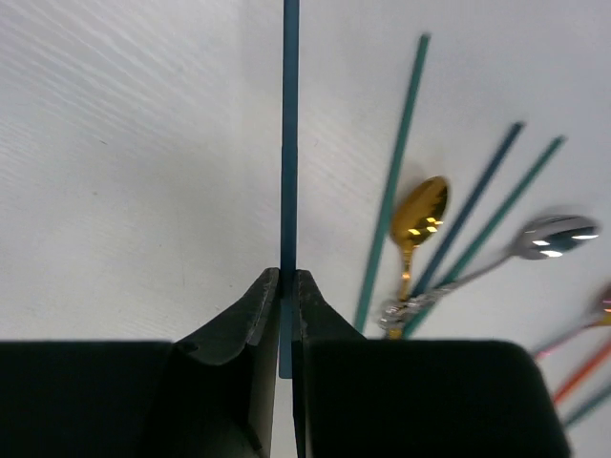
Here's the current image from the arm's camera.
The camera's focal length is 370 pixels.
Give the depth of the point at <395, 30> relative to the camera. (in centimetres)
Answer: 19.0 cm
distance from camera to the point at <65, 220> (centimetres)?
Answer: 18.8 cm
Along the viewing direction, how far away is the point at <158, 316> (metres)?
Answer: 0.222 m
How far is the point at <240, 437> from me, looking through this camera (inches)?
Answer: 2.9 in
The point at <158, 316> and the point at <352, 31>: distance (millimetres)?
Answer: 191 mm
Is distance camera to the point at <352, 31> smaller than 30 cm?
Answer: Yes
